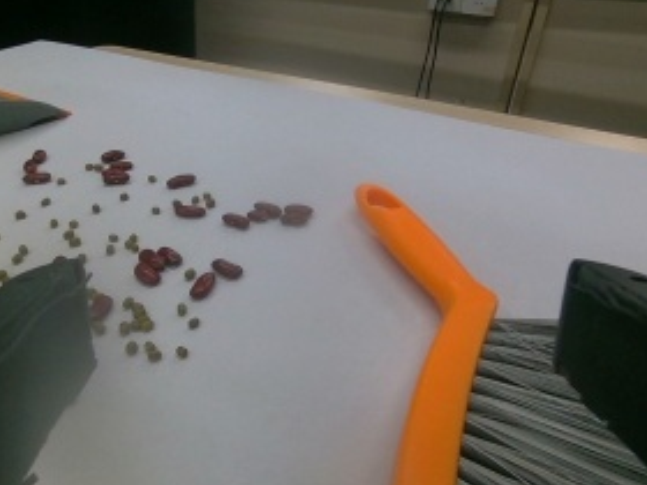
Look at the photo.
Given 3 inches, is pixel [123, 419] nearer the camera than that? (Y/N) N
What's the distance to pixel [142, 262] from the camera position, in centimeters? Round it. 23 centimeters
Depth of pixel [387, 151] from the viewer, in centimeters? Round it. 36 centimeters
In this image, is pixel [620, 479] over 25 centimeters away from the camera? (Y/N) N
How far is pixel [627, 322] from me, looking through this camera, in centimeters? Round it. 7 centimeters
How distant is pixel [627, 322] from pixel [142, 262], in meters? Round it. 0.20 meters
